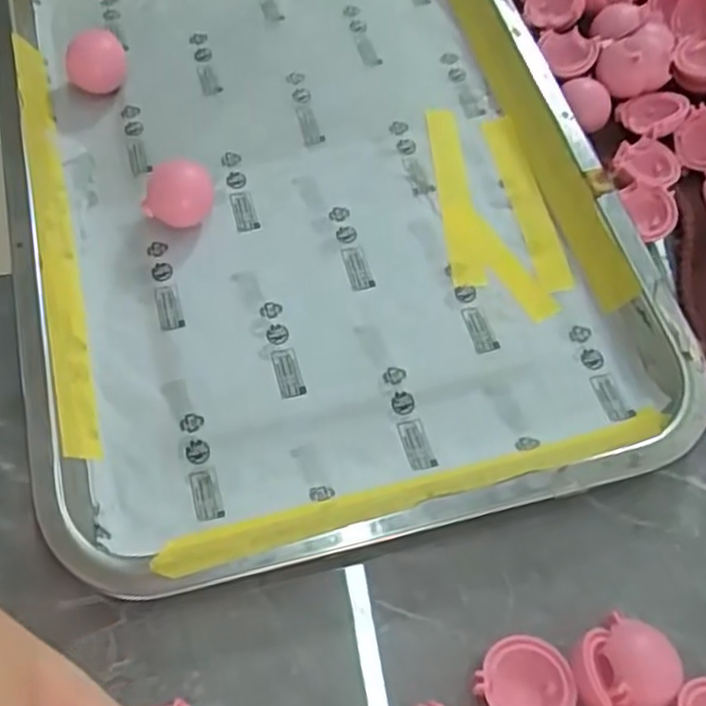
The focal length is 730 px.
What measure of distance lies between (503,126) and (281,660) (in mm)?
269

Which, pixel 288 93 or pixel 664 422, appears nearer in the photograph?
pixel 664 422

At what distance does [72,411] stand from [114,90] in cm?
17.8

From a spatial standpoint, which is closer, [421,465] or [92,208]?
[421,465]

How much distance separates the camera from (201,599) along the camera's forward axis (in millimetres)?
266

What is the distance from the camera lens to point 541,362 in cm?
31.9

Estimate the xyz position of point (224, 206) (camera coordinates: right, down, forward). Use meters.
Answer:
(-0.060, -0.069, 0.336)

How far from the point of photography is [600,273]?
331 mm

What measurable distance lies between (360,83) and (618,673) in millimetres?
285

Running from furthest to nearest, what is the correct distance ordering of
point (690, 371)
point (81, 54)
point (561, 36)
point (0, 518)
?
point (561, 36) > point (81, 54) > point (690, 371) > point (0, 518)

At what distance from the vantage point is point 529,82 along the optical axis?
1.214ft

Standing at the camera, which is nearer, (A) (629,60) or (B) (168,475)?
(B) (168,475)

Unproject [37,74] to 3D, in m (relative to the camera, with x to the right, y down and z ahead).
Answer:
(-0.157, -0.139, 0.349)

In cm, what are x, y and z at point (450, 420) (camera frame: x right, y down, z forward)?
(3.9, 2.8, 30.4)

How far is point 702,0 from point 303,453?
31.3 centimetres

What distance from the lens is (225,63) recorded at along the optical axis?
37.5 centimetres

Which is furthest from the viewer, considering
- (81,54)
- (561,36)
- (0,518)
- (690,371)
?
(561,36)

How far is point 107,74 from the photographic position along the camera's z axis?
35.4cm

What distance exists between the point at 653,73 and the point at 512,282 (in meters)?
0.134

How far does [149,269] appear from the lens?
1.047 feet

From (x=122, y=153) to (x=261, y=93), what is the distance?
77 mm

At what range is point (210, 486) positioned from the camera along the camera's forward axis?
0.283 metres

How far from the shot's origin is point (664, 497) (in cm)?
30.0
